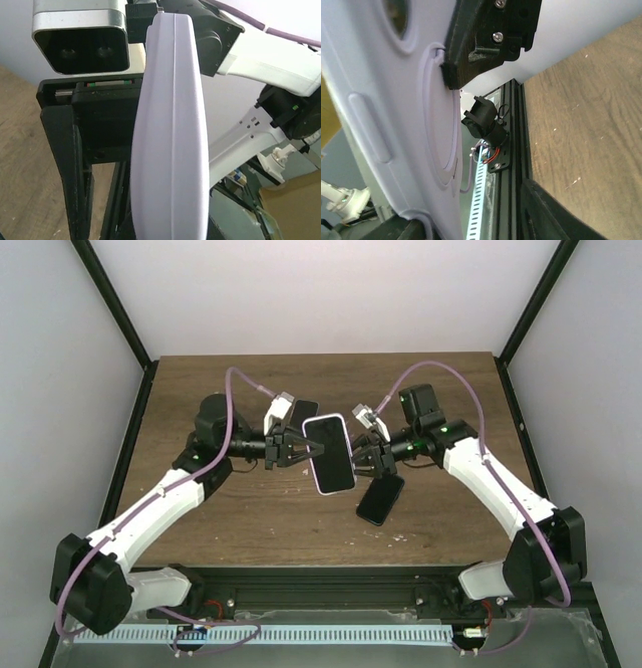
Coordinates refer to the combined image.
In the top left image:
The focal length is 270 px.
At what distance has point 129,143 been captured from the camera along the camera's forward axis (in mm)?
185

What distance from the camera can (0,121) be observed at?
0.514 metres

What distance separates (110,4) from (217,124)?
0.701m

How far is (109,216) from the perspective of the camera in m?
0.519

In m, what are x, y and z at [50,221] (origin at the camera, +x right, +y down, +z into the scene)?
(-0.180, 0.166, 0.431)

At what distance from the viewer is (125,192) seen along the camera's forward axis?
60.0cm

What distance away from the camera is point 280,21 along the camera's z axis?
640 mm

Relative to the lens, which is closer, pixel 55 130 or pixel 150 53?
pixel 150 53

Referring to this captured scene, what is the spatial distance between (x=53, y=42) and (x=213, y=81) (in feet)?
2.076

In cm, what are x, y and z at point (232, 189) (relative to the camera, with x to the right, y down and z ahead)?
(27.9, 27.0, 100.6)

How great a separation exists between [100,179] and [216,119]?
0.383 metres

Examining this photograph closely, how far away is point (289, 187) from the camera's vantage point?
3.383 metres

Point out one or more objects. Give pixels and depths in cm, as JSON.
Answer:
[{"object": "case", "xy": [171, 161], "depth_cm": 5.7}]

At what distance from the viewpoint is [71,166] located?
0.148m

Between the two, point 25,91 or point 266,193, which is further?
point 266,193

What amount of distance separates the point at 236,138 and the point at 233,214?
0.517m

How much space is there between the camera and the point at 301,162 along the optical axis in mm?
3199

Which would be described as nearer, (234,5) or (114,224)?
(114,224)
